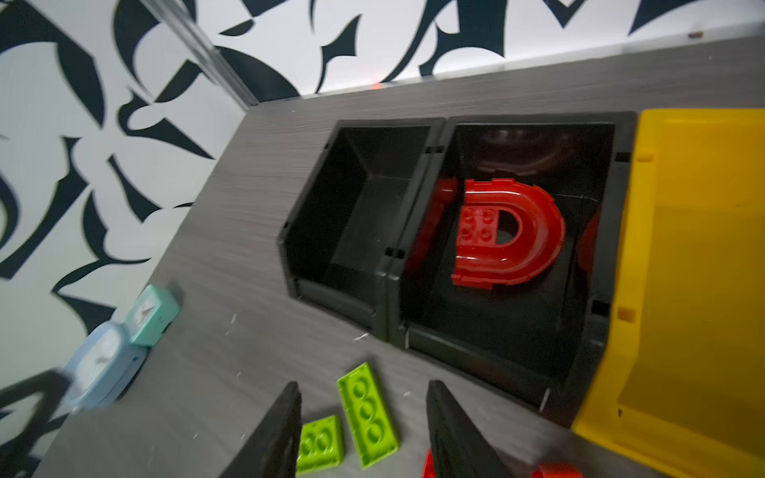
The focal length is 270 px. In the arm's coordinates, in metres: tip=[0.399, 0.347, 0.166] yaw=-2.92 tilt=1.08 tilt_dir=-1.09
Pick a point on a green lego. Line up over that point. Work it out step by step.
Green lego: at (375, 440)
Going straight down, the gripper lands at: (447, 406)
Offset right in the picture ~ -0.057 m
Offset up in the picture ~ -0.021 m
Picture right, in the arm's axes = (cos(yaw), sin(yaw)) = (cos(-2.92), sin(-2.92)) = (-0.976, -0.220)
Picture up, in the arm's axes = (-sin(yaw), cos(yaw)) = (0.220, -0.976)
Move = offset right * picture right + offset up * picture up = -0.057 * (-0.976, -0.220) + (-0.021) * (0.220, -0.976) = (0.051, 0.033) m
Goal = tip + move = (0.399, 0.347) + (0.051, 0.033) = (0.450, 0.380) m
Distance to move = sqrt(0.051**2 + 0.033**2) = 0.061 m
Lined up before moving (within 0.02 m)? 0.061 >= 0.02, so no
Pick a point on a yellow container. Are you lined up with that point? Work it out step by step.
Yellow container: at (673, 407)
Going straight down, the gripper lands at: (447, 406)
Offset right in the picture ~ 0.132 m
Offset up in the picture ~ -0.004 m
Picture right, in the arm's axes = (cos(yaw), sin(yaw)) = (cos(-2.92), sin(-2.92)) = (-0.976, -0.220)
Picture up, in the arm's axes = (-sin(yaw), cos(yaw)) = (0.220, -0.976)
Move = offset right * picture right + offset up * picture up = 0.132 * (-0.976, -0.220) + (-0.004) * (0.220, -0.976) = (-0.130, -0.025) m
Goal = tip + move = (0.399, 0.347) + (-0.130, -0.025) = (0.269, 0.322) m
Distance to move = sqrt((-0.130)**2 + (-0.025)**2) = 0.132 m
Lined up (within 0.02 m)? 0.132 >= 0.02, so no
